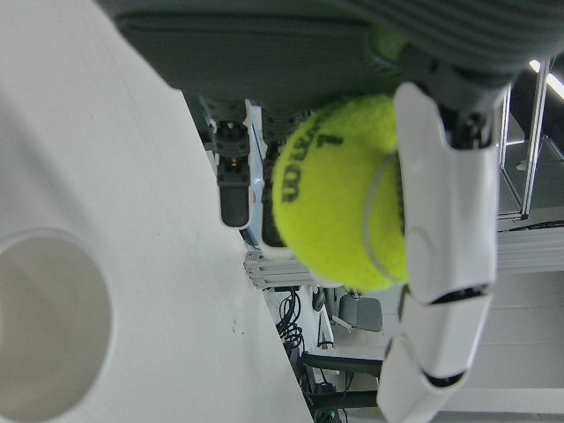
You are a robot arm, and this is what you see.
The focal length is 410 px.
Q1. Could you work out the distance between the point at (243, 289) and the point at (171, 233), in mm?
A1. 237

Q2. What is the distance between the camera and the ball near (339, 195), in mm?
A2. 101

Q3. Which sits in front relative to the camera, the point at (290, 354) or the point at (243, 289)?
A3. point at (243, 289)

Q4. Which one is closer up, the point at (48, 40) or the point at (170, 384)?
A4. point at (48, 40)

